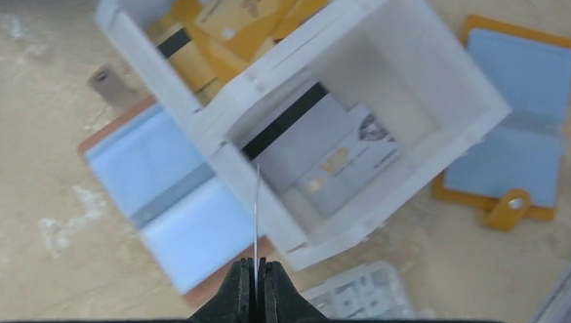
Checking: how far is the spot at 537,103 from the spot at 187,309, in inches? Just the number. 13.3
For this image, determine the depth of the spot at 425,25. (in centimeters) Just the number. 29.1
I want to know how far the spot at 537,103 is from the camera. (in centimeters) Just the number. 36.8
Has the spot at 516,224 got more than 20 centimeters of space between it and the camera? yes
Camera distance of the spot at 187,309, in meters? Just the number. 0.333
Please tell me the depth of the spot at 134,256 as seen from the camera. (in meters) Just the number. 0.332
